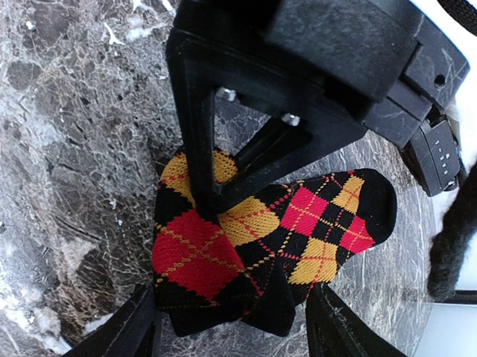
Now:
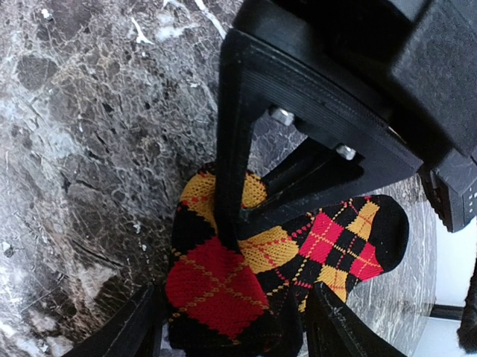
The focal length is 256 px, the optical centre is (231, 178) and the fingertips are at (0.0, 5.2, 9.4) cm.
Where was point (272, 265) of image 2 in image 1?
[254, 236]
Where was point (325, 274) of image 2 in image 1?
[312, 246]
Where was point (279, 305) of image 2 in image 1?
[266, 275]
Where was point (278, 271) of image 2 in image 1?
[262, 242]
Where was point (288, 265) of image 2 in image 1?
[271, 236]
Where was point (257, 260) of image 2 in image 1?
[239, 232]
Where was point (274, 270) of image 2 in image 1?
[257, 241]
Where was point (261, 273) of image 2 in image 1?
[245, 244]
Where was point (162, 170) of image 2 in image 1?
[135, 153]
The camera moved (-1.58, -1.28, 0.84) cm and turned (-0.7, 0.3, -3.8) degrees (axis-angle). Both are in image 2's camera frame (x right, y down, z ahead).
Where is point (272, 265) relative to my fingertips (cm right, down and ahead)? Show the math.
In image 1: (254, 236)
Lens distortion: small
With the camera's turn undone = (254, 236) rotated by (0.7, -0.3, 3.8) degrees = (249, 234)
Disparity in y = 234 - 265 = -31 px
Pixels from centre = 234 - 178 = 56 px
Depth = (focal length × move down - pixels from centre × move ahead) / disparity = (256 × (-1.28) - 56 × 0.84) / (-31) = (-327.68 - 47.04) / (-31) = -374.72 / (-31) = 12.1 cm
Right of the camera ≈ 2.0 cm
Down from the camera ≈ 4.3 cm
Offset = (right, down, depth) - fingertips = (2.0, 4.3, 12.1) - (0.0, 5.2, 9.4) = (2.0, -0.9, 2.7) cm
Would the fingertips close on that exact spot? no
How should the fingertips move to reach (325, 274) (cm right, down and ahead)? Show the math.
In image 1: (312, 246)
Lens distortion: too large to triangulate
Depth by eye ≈ 15.2 cm
Right of the camera ≈ 6.1 cm
Down from the camera ≈ 6.3 cm
Offset = (right, down, depth) - fingertips = (6.1, 6.3, 15.2) - (0.0, 5.2, 9.4) = (6.1, 1.1, 5.8) cm
Would the fingertips close on that exact spot? no
